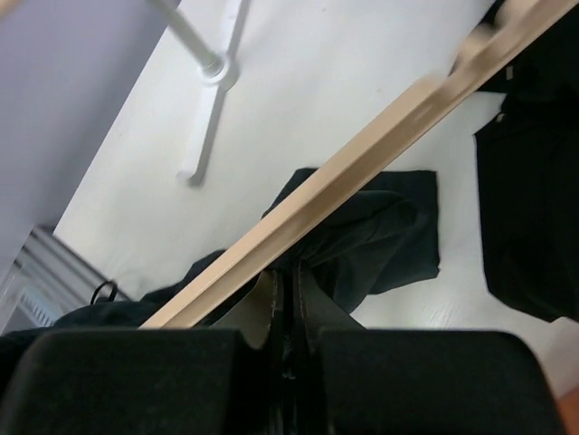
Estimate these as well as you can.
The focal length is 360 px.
Estimate the distance between the camera and the point at column 474, row 286. Use centimetres. Answer: 39.3
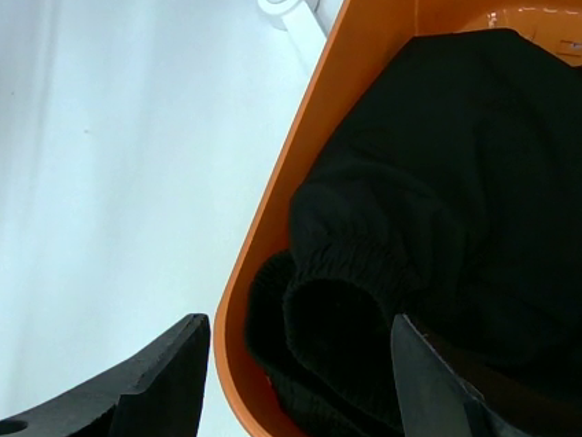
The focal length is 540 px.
Estimate the distance between the camera and the point at column 195, row 414. Use centimetres. Answer: 12.9
